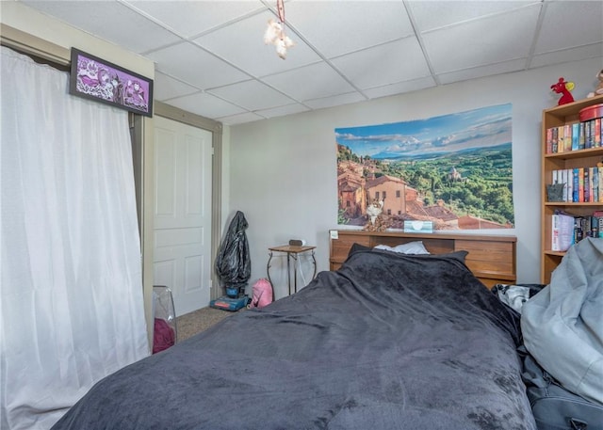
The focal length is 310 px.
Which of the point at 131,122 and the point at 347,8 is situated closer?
the point at 347,8

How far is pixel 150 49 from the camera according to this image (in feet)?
7.23

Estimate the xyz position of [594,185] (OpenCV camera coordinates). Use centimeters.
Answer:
(190, -19, 200)

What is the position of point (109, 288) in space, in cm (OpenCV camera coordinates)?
(-130, 50, 210)

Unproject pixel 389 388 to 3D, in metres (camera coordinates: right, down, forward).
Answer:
(0.30, 0.60, 1.06)

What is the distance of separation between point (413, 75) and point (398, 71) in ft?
0.60

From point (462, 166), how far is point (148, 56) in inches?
106

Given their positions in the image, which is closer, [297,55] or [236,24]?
[236,24]

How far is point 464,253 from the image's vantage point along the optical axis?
2338mm

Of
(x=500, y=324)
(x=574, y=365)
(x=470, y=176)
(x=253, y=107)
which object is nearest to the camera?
(x=574, y=365)

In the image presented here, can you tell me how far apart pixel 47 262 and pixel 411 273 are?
7.66 feet

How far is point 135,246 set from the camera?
7.43 ft

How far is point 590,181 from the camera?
2.02 metres

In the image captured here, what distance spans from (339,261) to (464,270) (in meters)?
1.21

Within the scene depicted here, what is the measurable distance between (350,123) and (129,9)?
2.14 meters

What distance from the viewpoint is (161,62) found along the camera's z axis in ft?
7.81

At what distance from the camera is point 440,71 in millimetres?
2525

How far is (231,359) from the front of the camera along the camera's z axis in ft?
4.13

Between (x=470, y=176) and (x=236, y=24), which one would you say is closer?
(x=236, y=24)

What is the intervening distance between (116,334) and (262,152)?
8.17 feet

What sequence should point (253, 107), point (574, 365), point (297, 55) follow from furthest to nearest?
point (253, 107), point (297, 55), point (574, 365)

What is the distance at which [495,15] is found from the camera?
1.80 metres

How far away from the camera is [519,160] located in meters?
2.50
